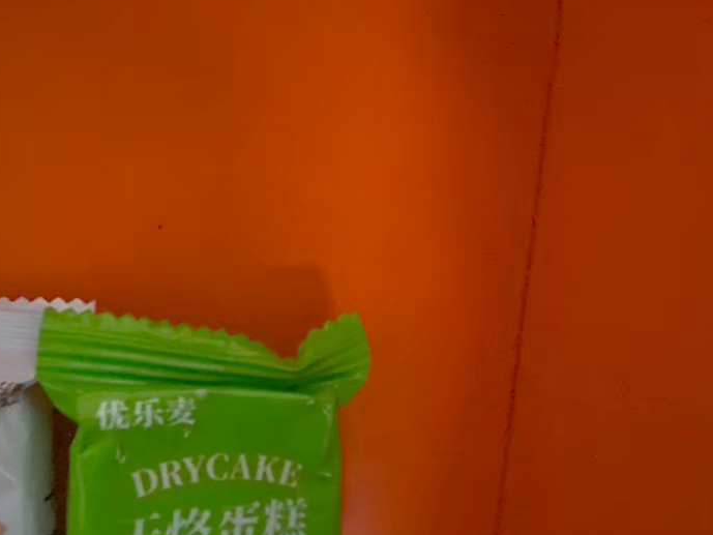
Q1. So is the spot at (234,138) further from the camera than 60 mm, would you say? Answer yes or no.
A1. yes

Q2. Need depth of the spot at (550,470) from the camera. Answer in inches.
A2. around 5.2 in

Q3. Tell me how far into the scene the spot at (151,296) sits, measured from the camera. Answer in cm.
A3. around 11.8 cm

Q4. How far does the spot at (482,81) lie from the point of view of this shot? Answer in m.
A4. around 0.135 m

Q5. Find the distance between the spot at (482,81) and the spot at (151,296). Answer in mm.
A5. around 68 mm

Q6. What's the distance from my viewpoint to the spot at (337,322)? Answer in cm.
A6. around 12.3 cm

